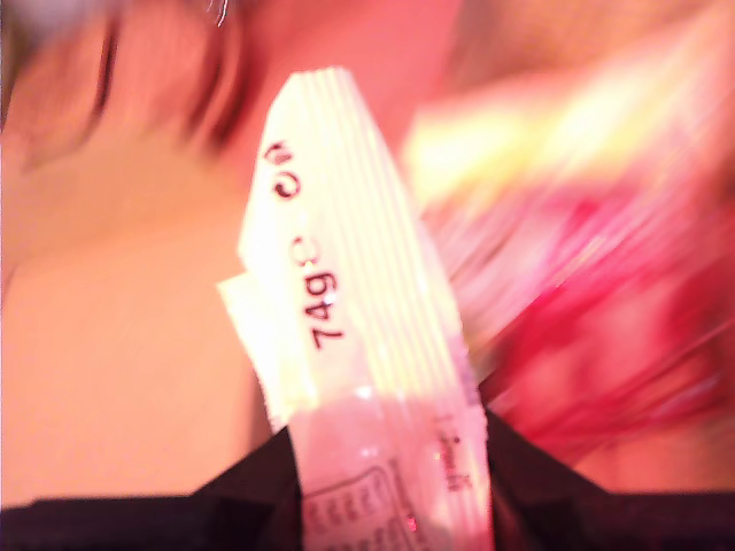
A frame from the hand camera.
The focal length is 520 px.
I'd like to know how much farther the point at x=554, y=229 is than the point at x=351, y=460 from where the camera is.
approx. 0.15 m
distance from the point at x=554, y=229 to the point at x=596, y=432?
approx. 0.09 m
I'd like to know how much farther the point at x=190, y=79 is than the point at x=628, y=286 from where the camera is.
approx. 0.15 m
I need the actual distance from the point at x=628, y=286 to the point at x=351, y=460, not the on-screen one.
approx. 0.19 m
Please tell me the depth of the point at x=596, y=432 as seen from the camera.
approx. 0.23 m
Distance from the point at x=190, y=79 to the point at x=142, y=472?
approx. 0.26 m
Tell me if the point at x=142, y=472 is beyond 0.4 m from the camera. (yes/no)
no
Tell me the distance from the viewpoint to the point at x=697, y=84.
approx. 0.21 m
